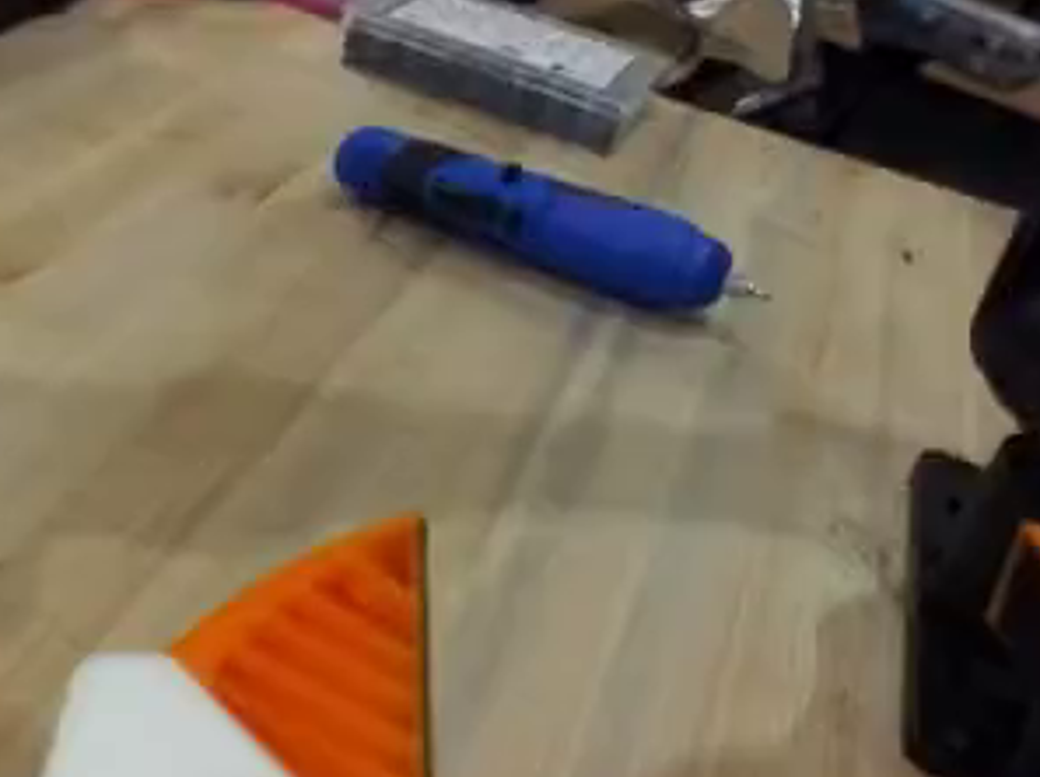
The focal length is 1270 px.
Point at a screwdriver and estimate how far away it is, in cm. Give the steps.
Pixel: (527, 218)
Endpoints: (333, 154), (735, 288)
Apparent size = √((735 - 333)² + (288 - 154)²) = 424 px
True size ≈ 21.1 cm
Depth = focal length · true size / apparent size = 1270 · 21.1 / 424 = 63.2 cm
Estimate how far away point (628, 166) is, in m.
0.791
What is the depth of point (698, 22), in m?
1.594
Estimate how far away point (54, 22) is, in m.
0.770
